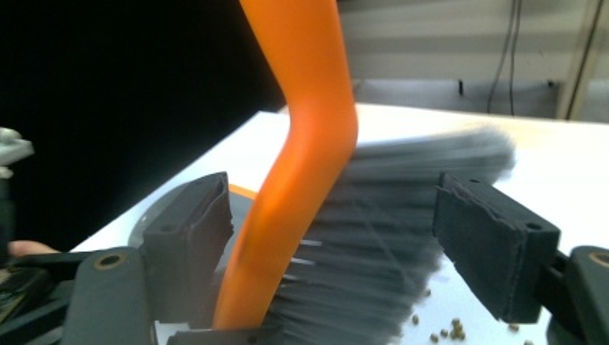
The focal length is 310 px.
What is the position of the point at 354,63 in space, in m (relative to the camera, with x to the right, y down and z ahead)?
(0.245, -0.528, 1.528)

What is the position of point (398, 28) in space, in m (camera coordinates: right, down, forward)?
(0.403, -0.612, 1.323)

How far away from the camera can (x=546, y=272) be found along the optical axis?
0.209 feet

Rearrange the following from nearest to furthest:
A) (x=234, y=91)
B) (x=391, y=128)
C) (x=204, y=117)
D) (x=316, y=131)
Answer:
(x=316, y=131) → (x=391, y=128) → (x=204, y=117) → (x=234, y=91)

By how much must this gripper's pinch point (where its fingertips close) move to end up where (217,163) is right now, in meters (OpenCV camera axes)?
(-0.138, -0.019, 0.355)

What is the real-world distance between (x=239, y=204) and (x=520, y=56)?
4.256 feet

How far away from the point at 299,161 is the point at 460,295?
0.210 m

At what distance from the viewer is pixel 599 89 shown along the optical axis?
55.00 inches

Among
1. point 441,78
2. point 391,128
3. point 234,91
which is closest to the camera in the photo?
point 391,128

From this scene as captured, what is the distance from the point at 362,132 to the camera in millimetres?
465

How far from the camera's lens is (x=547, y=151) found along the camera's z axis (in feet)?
1.131

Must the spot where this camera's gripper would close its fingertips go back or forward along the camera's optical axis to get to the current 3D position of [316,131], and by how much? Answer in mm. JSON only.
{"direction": "back", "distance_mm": 32}

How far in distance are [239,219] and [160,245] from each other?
28.9 cm

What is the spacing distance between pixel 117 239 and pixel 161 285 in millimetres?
366

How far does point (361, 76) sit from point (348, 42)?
177 millimetres

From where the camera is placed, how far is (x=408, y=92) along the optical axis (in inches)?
73.82

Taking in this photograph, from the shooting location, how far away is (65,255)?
14.2 centimetres

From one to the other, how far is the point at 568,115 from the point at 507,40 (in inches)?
15.34

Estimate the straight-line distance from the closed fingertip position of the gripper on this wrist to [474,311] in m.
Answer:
0.178

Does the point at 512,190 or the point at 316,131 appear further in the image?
the point at 512,190

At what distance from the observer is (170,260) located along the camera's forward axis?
0.069 meters

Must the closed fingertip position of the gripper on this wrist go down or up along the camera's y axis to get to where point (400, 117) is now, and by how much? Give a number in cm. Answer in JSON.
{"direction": "up", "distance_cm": 9.0}

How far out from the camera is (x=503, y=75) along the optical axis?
4.047 ft

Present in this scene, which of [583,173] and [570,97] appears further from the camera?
[570,97]

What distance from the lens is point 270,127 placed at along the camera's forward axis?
1.694 ft

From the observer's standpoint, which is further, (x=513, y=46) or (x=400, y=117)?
(x=513, y=46)

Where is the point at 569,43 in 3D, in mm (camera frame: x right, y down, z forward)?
(927, -446, 1083)
